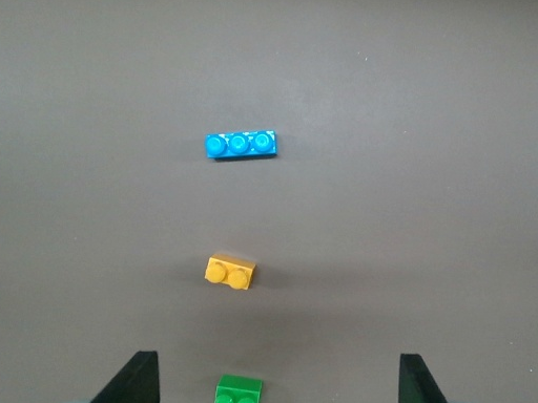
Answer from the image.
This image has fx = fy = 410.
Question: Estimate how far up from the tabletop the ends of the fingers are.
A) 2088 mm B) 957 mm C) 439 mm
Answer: C

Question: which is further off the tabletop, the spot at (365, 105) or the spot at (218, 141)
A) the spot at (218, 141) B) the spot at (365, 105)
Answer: A

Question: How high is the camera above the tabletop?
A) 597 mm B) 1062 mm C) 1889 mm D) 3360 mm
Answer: A

